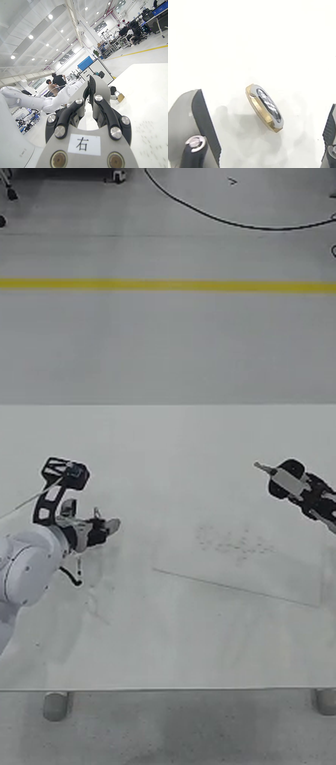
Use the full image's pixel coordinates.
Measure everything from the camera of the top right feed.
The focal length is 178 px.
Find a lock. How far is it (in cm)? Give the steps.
Position in the image: (264, 112)
Edge pixels: (249, 85), (280, 129)
Size in the image = √((280 - 249)² + (129 - 85)²) = 54 px
Real size ≈ 4.5 cm
Distance from the camera = focal length × real size / size in the image = 178 × 4.5 / 54 = 14.8 cm
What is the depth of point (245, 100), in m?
0.17
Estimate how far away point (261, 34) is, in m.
0.18
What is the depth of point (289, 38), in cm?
18.5
